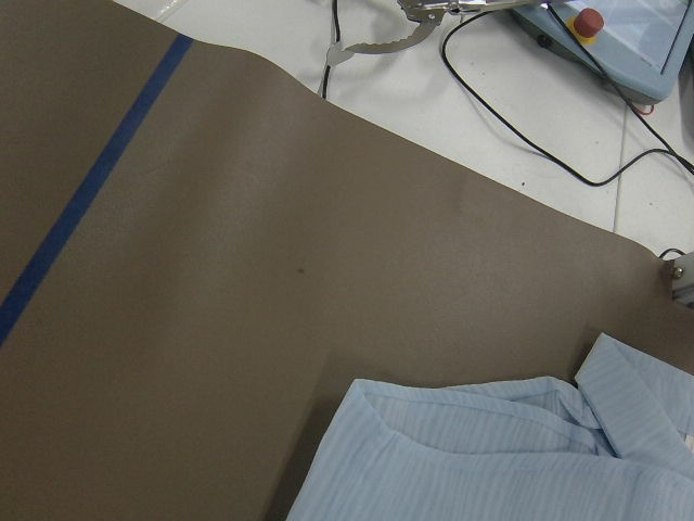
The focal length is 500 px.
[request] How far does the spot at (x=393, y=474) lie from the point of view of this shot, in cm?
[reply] 26.0 cm, roughly.
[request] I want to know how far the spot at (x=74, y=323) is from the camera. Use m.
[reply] Somewhere near 0.241 m.
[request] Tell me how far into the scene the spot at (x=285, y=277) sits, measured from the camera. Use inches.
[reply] Somewhere near 11.0 in.
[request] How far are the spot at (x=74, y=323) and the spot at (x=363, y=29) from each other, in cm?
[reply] My estimate is 39.8 cm.
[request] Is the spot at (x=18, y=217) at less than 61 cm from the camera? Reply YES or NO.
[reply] YES
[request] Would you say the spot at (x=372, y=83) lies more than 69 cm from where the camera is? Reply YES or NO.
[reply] NO
